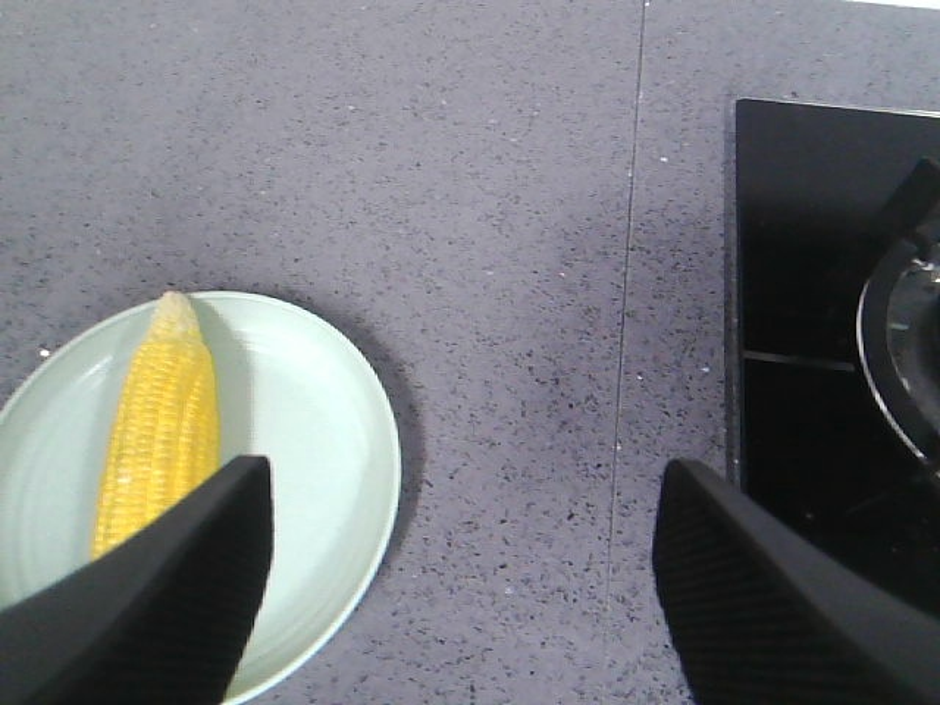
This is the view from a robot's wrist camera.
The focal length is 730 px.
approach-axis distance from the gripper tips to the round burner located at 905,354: 9.1 in.
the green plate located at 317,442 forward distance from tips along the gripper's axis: 8.3 in.
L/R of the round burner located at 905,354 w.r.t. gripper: Right.
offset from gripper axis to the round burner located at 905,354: Right 8.7 in, down 2.9 in.
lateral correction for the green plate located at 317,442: Left.
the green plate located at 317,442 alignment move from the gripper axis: Left 2.8 in, down 4.4 in.
